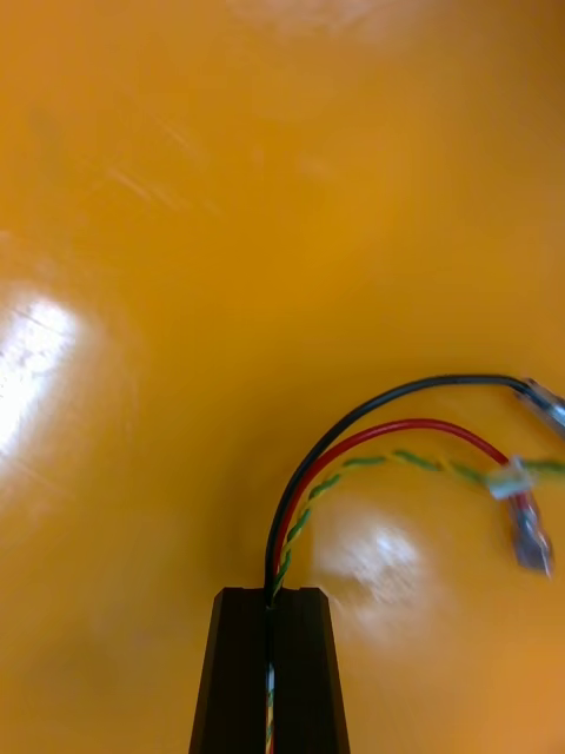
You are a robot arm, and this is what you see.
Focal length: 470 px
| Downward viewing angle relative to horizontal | 70° |
